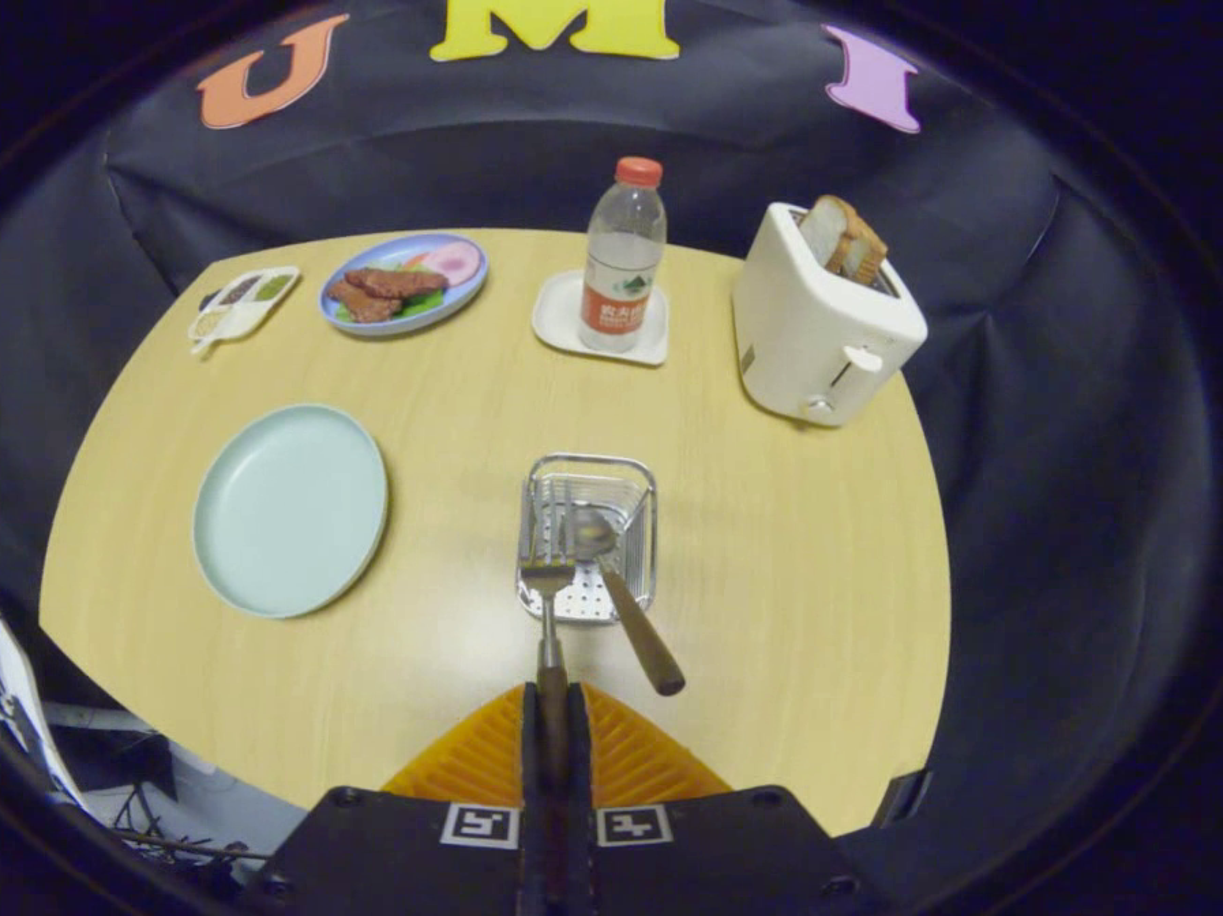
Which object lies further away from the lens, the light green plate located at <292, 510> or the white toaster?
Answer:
The light green plate.
